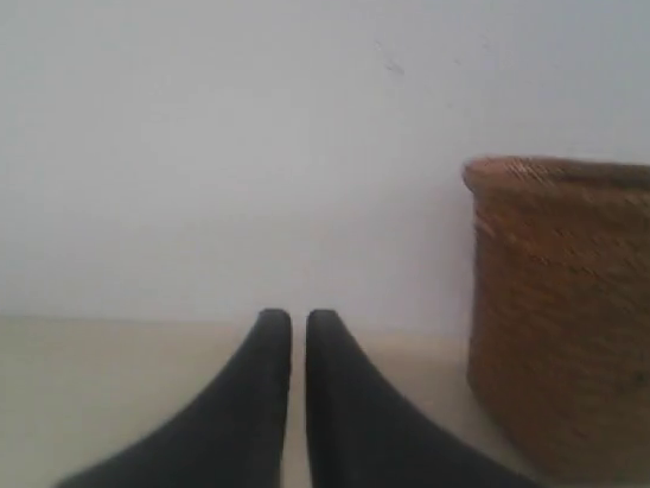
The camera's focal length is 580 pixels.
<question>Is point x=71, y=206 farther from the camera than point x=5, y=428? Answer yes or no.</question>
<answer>Yes</answer>
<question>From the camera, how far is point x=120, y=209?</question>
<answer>26.6 in</answer>
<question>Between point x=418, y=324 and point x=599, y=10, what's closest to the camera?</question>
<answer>Point x=599, y=10</answer>
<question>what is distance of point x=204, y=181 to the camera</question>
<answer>26.0 in</answer>
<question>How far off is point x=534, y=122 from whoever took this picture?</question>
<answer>24.4 in</answer>
